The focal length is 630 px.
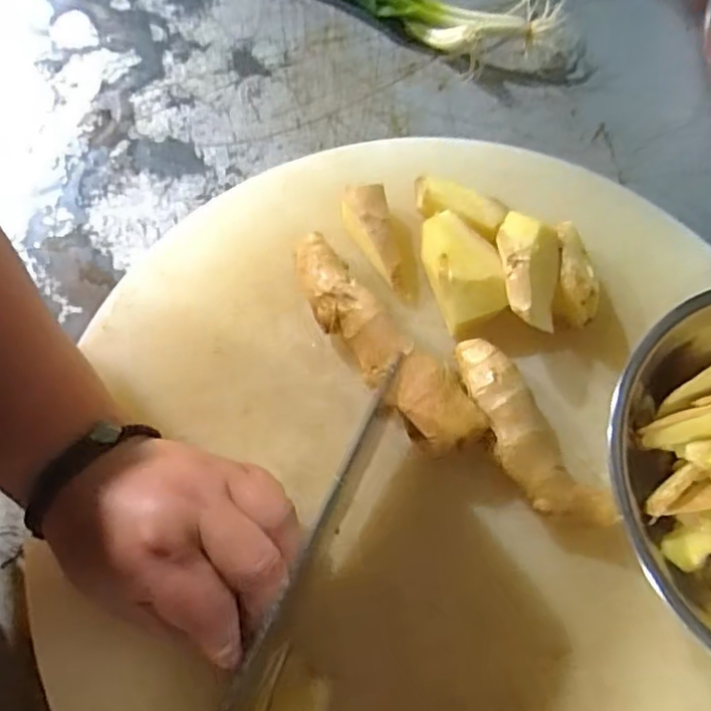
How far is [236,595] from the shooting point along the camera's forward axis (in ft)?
0.825

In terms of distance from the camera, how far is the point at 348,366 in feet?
1.132

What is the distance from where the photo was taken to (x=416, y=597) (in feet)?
0.992

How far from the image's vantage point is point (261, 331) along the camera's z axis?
1.152 ft

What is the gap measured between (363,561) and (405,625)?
0.034 m

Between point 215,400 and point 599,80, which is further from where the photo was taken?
point 599,80

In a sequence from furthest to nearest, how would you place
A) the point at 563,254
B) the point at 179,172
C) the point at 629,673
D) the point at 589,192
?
the point at 179,172
the point at 589,192
the point at 563,254
the point at 629,673

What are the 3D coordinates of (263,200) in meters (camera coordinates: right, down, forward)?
(-0.055, -0.092, 0.377)

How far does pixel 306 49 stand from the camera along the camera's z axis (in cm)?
47.7

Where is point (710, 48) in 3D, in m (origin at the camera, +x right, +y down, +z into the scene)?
(0.260, -0.225, 0.465)

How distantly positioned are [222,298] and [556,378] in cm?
19.0

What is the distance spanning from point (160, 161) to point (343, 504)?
0.915ft

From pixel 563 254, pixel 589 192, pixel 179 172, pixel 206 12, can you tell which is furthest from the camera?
pixel 206 12

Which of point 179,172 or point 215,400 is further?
point 179,172

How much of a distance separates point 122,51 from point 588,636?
49.0 centimetres

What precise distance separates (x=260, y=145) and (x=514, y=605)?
33.8 cm

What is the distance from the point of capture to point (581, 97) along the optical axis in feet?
1.539

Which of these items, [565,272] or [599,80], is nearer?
[565,272]

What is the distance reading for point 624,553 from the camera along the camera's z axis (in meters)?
0.314

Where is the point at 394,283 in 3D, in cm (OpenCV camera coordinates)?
(2.2, -4.0, 35.4)

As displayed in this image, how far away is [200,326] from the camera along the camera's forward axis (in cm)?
35.1

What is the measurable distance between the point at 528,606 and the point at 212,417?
183mm

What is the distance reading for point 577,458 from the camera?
13.25 inches
